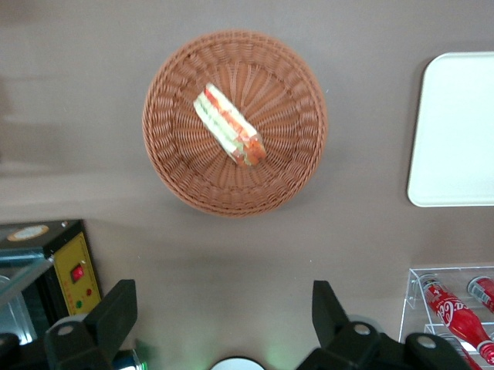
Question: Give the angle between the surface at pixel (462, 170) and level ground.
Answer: Around 0 deg.

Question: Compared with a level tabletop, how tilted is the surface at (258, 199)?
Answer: Around 56 deg.

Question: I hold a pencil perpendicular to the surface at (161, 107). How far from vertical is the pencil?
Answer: Around 55 deg.

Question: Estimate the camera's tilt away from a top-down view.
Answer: Around 16 deg.

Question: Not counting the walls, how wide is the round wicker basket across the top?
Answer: Around 276 millimetres.

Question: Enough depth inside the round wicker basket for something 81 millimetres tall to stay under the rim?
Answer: No.

